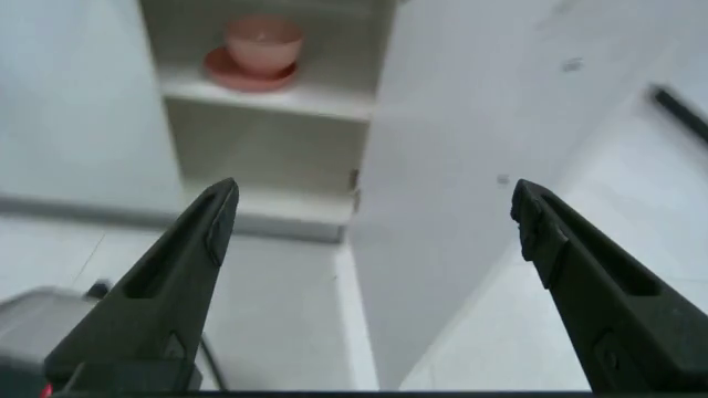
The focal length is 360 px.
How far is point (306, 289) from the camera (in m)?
0.803
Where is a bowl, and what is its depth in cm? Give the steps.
Pixel: (263, 51)
Edges: (225, 41), (299, 49)
Span in the image = √((299 − 225)² + (49 − 41)²) = 74 px
Physical span ≈ 12.2 cm
Depth = focal length × physical span / span in the image = 360 × 12.2 / 74 = 59.4 cm
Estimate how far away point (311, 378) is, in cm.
68.7
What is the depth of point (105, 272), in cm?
75.8
